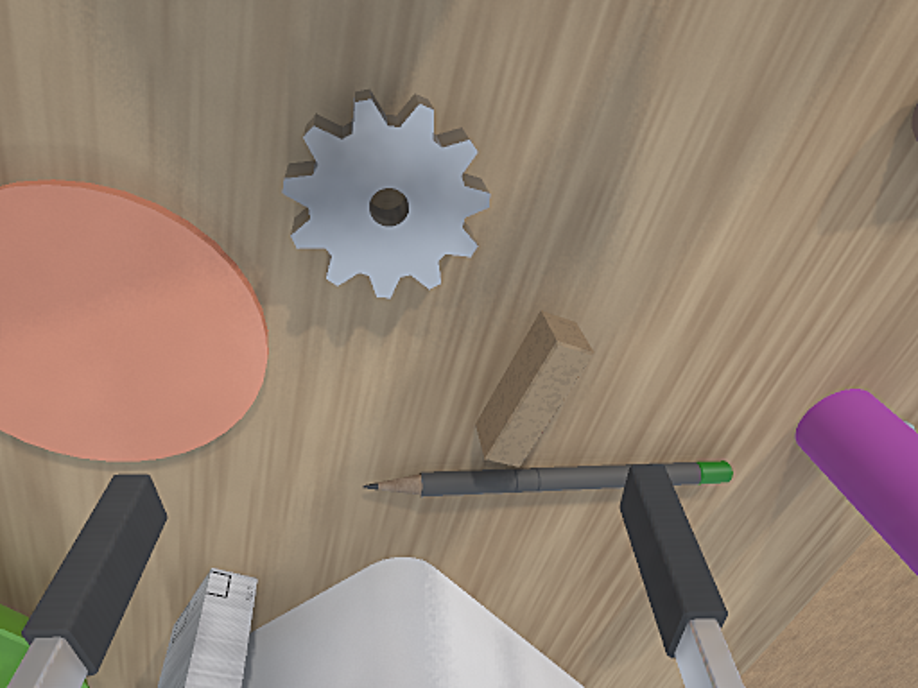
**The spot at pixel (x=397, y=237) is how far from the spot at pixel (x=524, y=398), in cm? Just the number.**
6.6

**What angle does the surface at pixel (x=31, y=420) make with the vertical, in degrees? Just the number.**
90

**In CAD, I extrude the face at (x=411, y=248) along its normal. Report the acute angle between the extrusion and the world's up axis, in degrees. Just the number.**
0

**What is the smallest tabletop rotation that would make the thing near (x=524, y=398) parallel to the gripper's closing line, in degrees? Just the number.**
66

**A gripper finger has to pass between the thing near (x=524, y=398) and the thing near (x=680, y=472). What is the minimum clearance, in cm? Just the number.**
1.7

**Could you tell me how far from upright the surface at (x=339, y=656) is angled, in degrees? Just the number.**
0

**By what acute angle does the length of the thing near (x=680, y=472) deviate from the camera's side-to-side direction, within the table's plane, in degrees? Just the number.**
6

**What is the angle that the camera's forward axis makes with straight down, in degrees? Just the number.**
35

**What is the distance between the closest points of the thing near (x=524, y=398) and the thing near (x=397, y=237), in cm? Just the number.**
3.6

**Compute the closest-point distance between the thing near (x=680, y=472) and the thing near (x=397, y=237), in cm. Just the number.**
8.1

